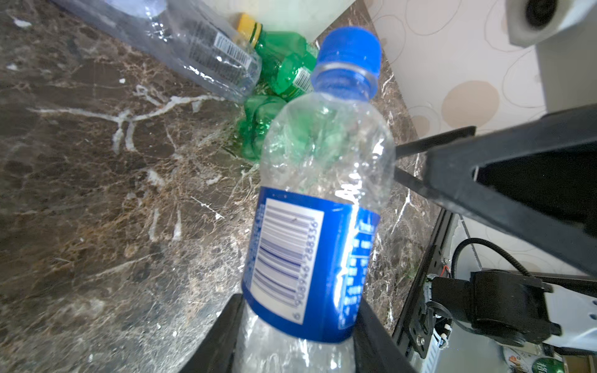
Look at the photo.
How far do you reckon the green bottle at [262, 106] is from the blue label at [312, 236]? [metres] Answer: 0.147 m
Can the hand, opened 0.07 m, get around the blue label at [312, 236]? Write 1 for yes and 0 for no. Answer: 1
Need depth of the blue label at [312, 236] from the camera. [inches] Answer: 2.6 in
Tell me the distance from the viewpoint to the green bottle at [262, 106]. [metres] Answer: 0.184 m
